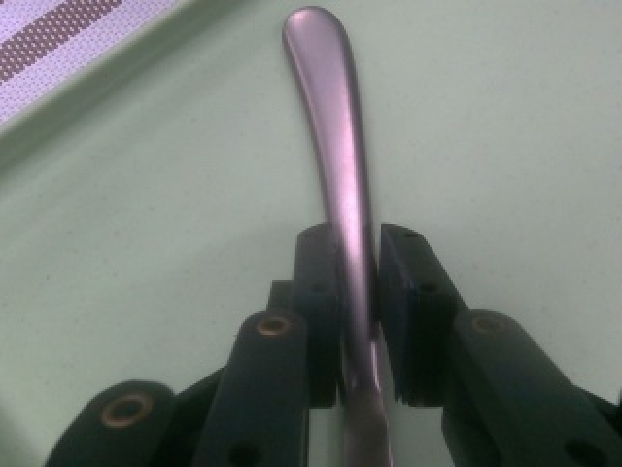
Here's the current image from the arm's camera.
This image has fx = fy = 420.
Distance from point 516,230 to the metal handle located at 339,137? 5.7 centimeters
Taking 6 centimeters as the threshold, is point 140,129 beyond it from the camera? Yes
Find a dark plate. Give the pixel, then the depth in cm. I don't see any dark plate in this image.
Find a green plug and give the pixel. I can't spot any green plug.
